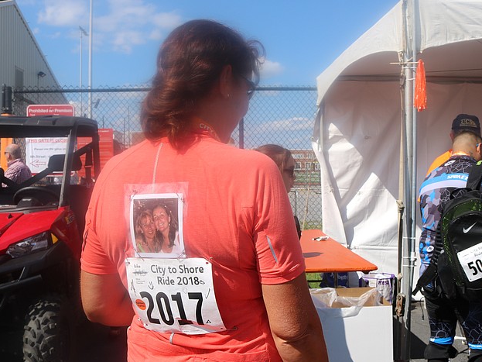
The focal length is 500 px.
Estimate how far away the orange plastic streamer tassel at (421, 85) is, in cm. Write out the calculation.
Edges: (420, 59), (420, 111)
Actual span ≈ 34.6 cm
Apparent span = 111 − 59 = 52 px
Distance = focal length × actual span ÷ apparent span = 500 × 34.6 ÷ 52 = 332.7 cm
